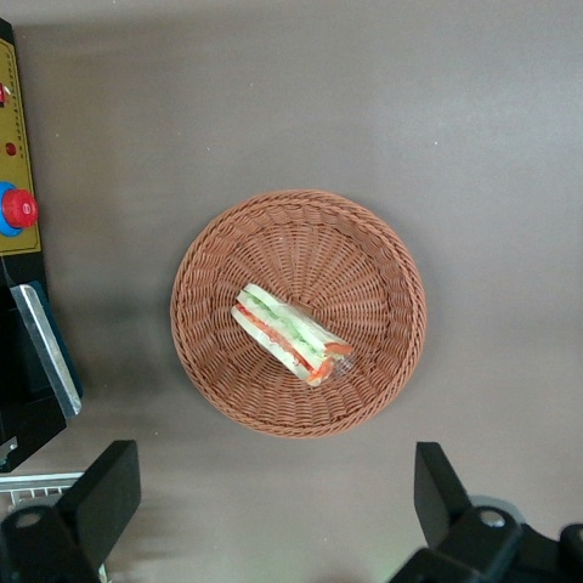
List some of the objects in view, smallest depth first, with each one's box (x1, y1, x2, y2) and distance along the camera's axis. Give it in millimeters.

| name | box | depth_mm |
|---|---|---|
| wrapped sandwich | [231, 284, 352, 386] | 483 |
| brown wicker basket | [170, 191, 426, 437] | 563 |

